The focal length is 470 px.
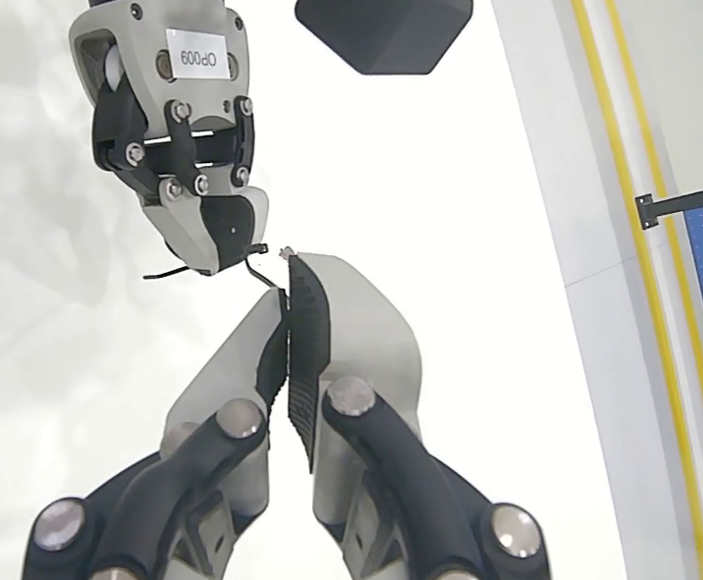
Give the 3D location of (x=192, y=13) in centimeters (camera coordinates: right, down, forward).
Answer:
(-5.5, -9.5, 15.4)

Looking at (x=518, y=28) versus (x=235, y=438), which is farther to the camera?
(x=518, y=28)

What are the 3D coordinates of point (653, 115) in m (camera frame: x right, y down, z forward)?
(1.028, -0.585, 1.651)

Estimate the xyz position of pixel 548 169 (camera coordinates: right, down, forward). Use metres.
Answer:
(0.581, -0.348, 1.454)

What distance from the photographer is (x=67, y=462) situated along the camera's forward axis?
0.275 metres

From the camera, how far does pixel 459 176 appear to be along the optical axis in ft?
1.624

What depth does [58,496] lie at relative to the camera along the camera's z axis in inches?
10.63

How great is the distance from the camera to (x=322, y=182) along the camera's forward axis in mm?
401

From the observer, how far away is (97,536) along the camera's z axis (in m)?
0.067

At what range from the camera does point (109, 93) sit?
15.0cm

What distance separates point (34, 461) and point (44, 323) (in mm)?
80

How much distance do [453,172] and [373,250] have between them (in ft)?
0.441

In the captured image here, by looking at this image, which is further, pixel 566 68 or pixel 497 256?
pixel 566 68

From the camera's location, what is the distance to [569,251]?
1483mm

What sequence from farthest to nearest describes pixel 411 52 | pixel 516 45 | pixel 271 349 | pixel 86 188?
pixel 516 45
pixel 86 188
pixel 411 52
pixel 271 349

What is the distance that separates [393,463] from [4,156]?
0.309 m

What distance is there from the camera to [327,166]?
1.326ft

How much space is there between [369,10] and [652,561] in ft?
6.766

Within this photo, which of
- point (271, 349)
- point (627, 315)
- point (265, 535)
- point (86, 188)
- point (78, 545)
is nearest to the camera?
point (78, 545)

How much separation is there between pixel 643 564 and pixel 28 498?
1.927m

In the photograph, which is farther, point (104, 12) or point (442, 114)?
point (442, 114)

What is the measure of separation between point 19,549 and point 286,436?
177 millimetres

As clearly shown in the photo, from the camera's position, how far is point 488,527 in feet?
0.234
